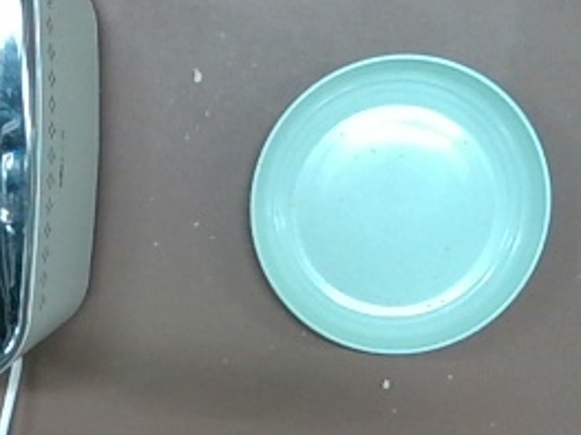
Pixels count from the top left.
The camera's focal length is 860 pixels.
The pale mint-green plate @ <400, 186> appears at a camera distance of 0.583 metres.
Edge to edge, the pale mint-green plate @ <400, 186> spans 0.196 metres.
